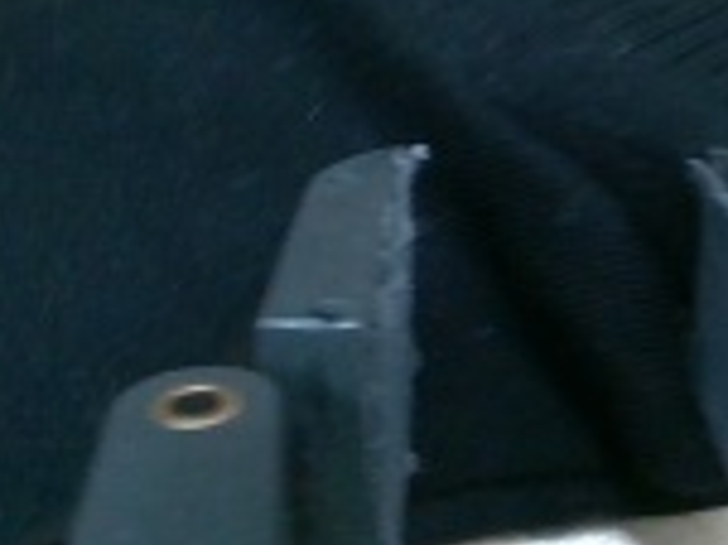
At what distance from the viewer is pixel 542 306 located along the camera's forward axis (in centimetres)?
9.7

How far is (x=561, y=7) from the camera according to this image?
0.408 ft

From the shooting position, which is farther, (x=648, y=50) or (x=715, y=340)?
(x=648, y=50)

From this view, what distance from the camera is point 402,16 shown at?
118 millimetres

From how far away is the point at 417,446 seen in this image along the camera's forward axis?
0.094 metres

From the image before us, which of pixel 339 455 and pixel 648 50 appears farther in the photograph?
pixel 648 50

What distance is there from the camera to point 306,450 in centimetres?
7.2

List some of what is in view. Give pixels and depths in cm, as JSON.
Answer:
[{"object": "sock", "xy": [50, 118], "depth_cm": 11.8}]

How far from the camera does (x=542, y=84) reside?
0.111 metres

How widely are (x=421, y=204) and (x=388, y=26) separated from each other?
24mm

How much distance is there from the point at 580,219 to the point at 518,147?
11 mm

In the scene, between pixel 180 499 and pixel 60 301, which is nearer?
pixel 180 499

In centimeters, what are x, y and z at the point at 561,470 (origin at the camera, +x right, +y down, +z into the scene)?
(1.7, 1.7, 9.2)

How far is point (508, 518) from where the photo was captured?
0.093 meters

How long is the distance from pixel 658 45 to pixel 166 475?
0.081 m

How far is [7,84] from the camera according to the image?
122 mm

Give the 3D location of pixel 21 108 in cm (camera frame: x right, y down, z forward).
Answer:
(-3.8, -1.9, 12.0)
